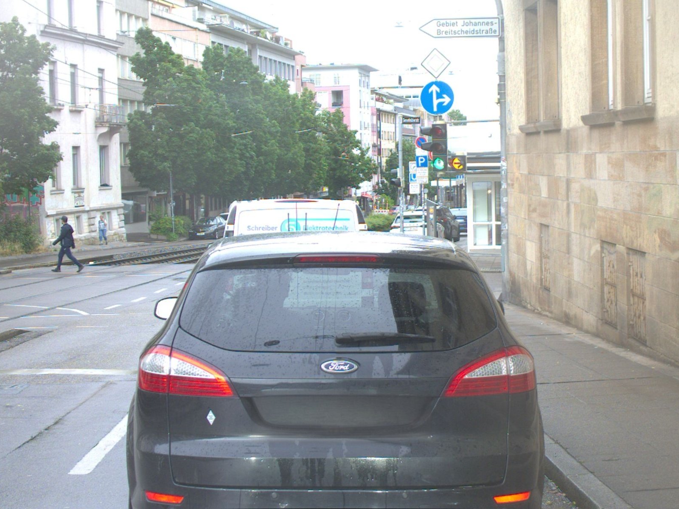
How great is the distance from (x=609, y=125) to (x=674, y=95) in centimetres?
270

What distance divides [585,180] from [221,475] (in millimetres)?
13440

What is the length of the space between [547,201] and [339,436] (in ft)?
53.4

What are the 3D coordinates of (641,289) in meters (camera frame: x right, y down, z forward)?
(3.18, 0.36, 15.34)

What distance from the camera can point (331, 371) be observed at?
5539 millimetres

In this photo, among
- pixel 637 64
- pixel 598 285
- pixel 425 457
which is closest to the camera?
pixel 425 457

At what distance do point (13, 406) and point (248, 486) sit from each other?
7.31m

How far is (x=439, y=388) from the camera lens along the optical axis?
219 inches

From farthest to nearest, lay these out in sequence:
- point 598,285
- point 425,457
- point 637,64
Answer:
point 598,285 > point 637,64 > point 425,457

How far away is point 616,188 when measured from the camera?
16.3 meters

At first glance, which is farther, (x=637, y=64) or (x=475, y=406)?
(x=637, y=64)

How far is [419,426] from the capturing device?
5539 mm

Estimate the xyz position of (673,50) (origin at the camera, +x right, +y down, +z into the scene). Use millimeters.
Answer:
(3107, -1889, 13550)

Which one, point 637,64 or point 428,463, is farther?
point 637,64

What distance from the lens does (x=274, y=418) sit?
5.35 m

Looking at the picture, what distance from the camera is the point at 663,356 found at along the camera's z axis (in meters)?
14.4

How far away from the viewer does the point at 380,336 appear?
5.57 m

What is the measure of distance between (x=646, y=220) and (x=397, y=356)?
32.4 ft

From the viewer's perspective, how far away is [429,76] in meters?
24.6

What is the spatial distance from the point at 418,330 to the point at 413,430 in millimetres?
382

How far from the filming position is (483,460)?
560 cm

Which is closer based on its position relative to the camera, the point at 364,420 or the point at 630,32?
the point at 364,420

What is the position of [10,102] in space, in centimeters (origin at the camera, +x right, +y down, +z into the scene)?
(-1411, -646, 6230)
